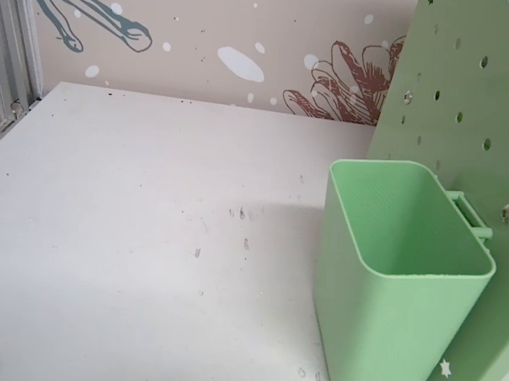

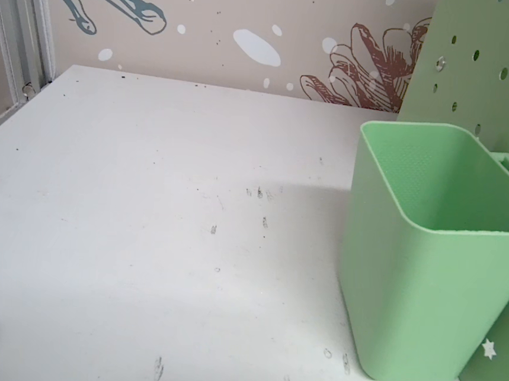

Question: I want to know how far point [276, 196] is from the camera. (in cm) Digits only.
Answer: 33.5

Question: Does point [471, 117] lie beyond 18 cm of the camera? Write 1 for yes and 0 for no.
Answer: 1

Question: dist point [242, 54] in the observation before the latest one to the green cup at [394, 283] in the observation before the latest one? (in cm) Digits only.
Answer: 40.6

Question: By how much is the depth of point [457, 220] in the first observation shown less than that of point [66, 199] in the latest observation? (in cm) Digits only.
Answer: 9.5

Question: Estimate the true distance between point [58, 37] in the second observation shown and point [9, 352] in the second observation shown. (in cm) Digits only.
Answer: 41.1

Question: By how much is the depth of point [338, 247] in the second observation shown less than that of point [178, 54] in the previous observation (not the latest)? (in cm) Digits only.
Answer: 21.9

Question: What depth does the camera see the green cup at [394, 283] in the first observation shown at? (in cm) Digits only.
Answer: 16.6

